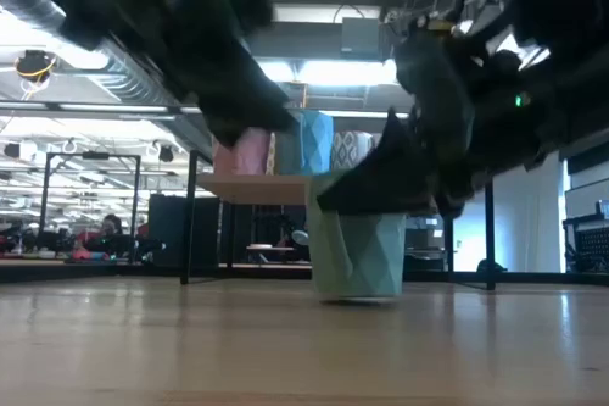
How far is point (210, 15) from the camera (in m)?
0.252
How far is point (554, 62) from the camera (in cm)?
23.1
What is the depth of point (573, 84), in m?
0.222
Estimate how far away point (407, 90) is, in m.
0.178
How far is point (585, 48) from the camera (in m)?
0.228
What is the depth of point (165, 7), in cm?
24.4
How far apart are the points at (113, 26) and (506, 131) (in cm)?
28.2
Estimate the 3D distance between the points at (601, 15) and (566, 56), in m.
0.028
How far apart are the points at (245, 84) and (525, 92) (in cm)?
17.2
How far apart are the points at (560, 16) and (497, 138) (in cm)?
7.8
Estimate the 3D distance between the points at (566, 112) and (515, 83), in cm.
3.3
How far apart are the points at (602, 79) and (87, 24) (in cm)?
37.9
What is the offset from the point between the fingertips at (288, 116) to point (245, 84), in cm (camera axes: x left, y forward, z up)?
2.6, -1.4, 1.7
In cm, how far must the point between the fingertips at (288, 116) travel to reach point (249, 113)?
3.9
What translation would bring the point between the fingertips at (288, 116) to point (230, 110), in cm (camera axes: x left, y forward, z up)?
4.7, 2.8, 1.2
